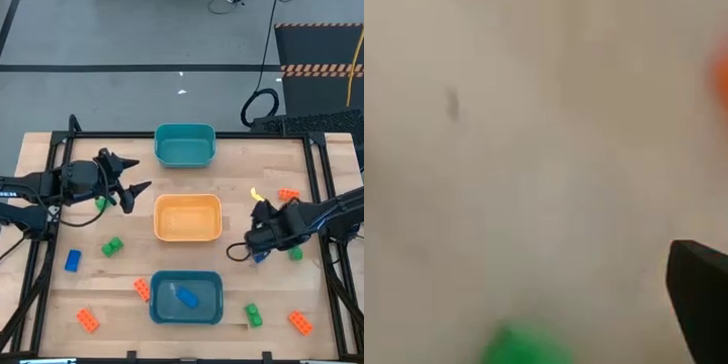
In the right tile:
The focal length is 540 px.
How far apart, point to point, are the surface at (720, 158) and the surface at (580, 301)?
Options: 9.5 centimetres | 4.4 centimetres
9.5 centimetres
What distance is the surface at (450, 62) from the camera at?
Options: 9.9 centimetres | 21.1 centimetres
21.1 centimetres
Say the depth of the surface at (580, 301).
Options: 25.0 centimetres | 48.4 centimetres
25.0 centimetres
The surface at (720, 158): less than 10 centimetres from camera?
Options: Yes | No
No
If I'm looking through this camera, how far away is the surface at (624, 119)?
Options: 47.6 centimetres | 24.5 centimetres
24.5 centimetres
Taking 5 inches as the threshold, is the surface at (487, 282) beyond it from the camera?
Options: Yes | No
Yes
